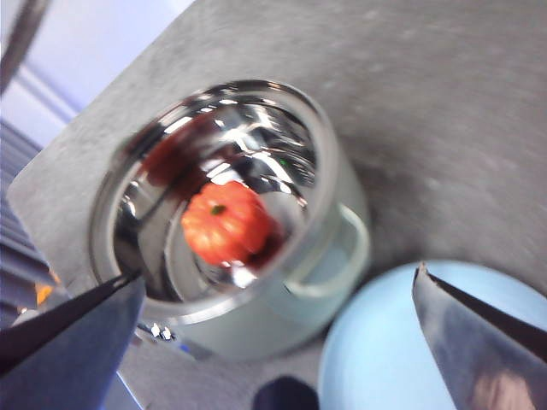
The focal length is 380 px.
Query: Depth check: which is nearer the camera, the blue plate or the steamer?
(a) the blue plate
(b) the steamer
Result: (b) the steamer
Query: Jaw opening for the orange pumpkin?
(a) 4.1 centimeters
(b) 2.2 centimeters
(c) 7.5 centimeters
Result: (c) 7.5 centimeters
